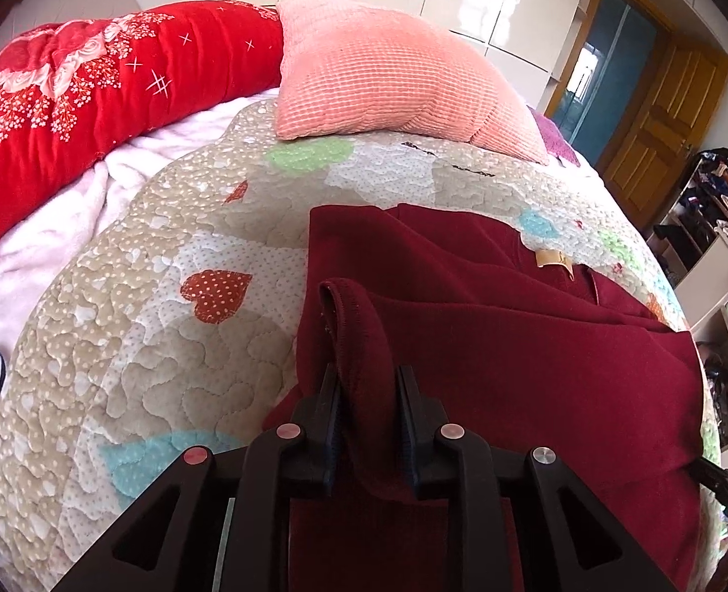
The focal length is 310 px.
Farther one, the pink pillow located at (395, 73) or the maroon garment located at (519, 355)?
pink pillow
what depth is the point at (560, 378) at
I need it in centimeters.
13.9
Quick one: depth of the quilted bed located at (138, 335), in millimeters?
140
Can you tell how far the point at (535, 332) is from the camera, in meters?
0.151
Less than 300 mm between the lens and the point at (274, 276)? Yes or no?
Yes
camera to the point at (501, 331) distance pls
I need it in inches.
5.7
